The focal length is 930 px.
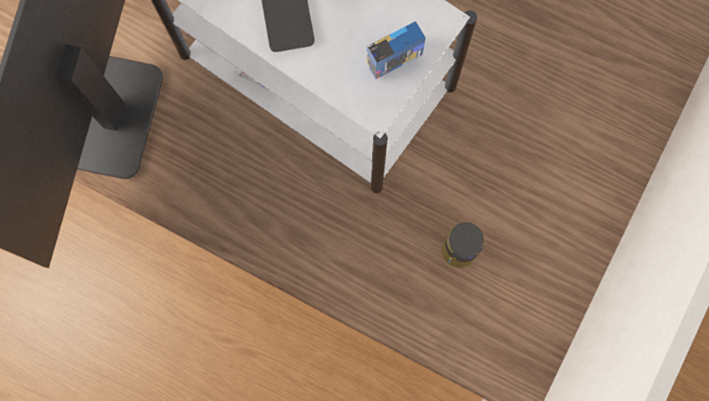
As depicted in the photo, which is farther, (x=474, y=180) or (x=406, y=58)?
(x=474, y=180)

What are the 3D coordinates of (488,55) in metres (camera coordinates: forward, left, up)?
(1.715, -0.247, 0.268)

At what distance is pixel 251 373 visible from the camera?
2422mm

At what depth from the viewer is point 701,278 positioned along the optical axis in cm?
104.7

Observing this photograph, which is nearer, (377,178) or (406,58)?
(406,58)

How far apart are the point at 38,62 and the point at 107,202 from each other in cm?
121.5

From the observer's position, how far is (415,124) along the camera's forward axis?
1.682 meters

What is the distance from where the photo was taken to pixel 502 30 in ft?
5.662

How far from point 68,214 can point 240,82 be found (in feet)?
3.356

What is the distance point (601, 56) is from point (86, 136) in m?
0.937

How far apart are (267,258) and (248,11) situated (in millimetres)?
455

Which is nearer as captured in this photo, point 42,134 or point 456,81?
point 42,134

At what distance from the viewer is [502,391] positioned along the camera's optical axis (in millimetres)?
1586

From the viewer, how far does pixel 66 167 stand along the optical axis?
1.541 meters

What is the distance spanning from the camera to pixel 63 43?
4.671ft

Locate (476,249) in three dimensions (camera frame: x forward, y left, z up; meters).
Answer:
(1.513, -0.199, -0.080)

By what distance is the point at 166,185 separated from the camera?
1.667m
